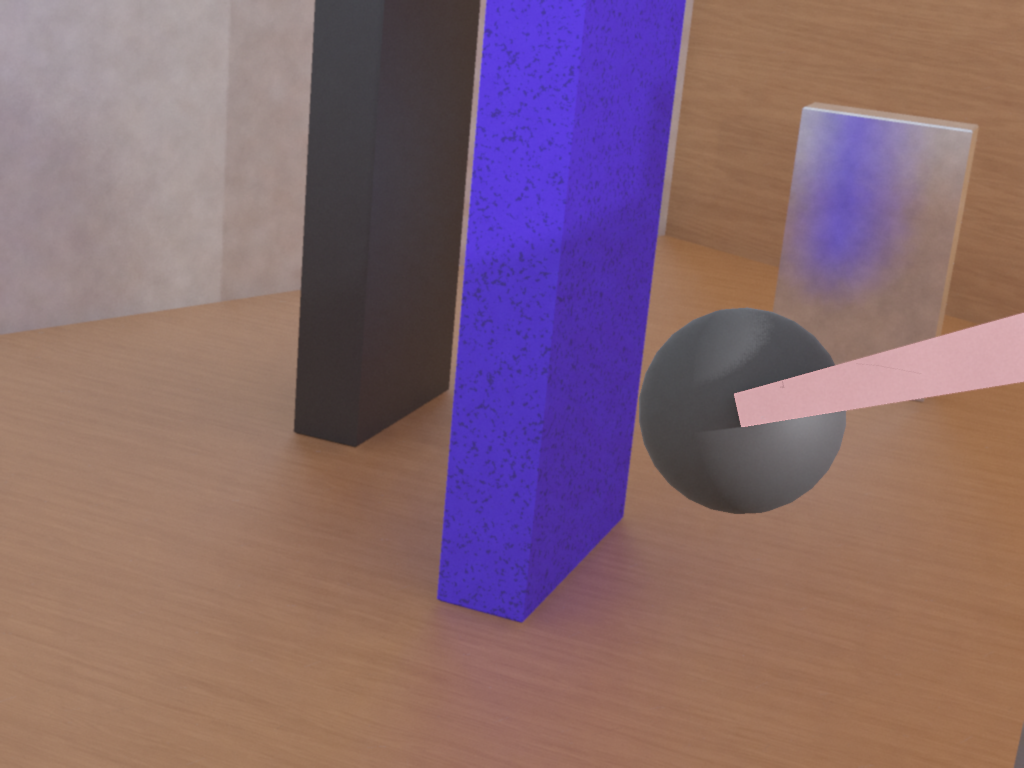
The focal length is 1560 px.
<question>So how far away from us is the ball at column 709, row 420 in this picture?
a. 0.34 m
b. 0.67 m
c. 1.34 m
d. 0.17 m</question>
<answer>a. 0.34 m</answer>
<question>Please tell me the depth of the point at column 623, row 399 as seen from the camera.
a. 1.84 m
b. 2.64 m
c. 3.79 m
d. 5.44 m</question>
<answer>b. 2.64 m</answer>
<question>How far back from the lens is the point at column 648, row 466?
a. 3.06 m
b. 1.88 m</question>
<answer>a. 3.06 m</answer>
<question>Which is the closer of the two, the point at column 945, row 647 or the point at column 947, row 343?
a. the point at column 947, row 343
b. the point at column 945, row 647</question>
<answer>a. the point at column 947, row 343</answer>
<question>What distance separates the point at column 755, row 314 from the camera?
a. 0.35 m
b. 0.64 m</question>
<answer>a. 0.35 m</answer>
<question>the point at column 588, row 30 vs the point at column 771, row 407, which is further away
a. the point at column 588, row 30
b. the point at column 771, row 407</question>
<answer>a. the point at column 588, row 30</answer>
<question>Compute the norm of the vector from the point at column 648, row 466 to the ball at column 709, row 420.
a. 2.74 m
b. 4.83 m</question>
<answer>a. 2.74 m</answer>
